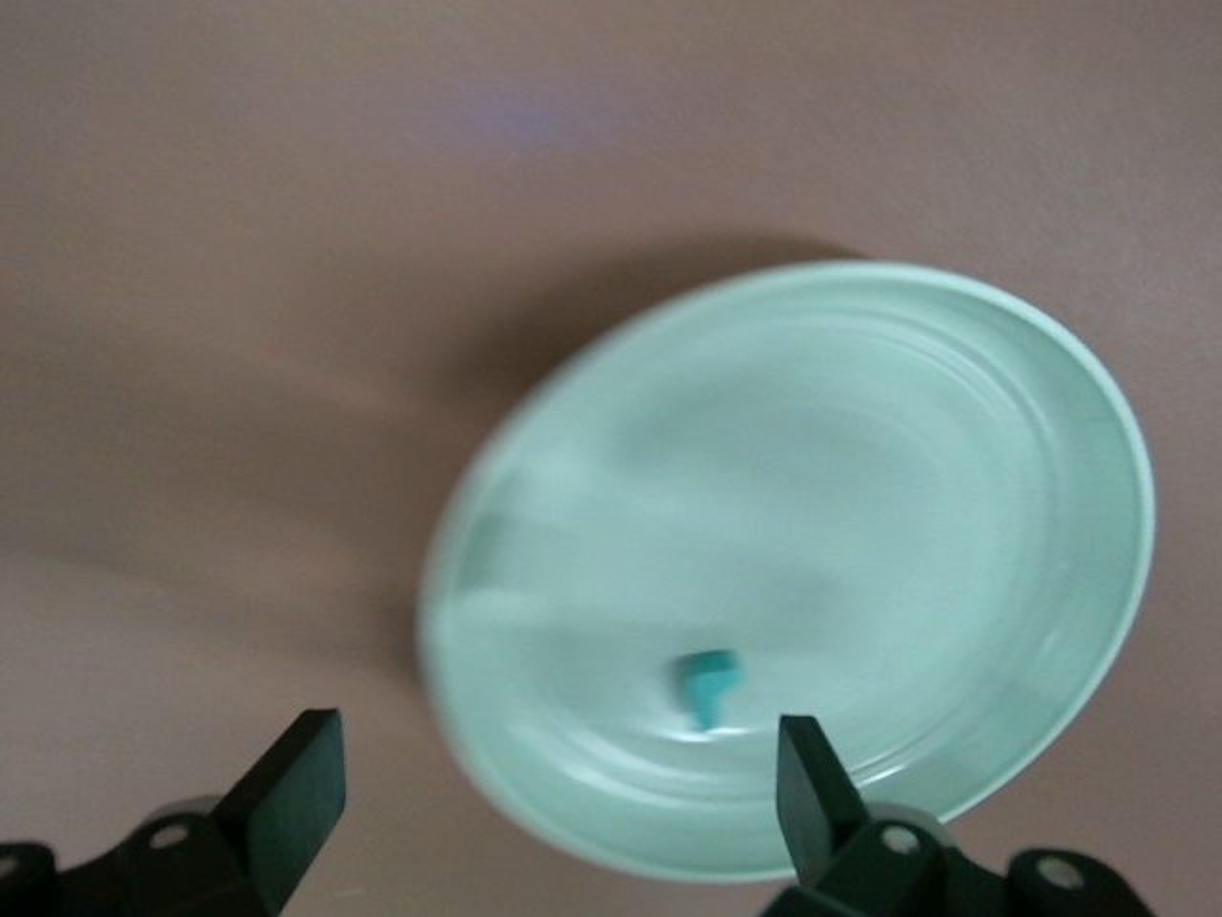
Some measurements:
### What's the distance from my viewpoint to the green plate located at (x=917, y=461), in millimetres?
203 mm

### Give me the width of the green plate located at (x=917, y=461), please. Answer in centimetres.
19.4 cm

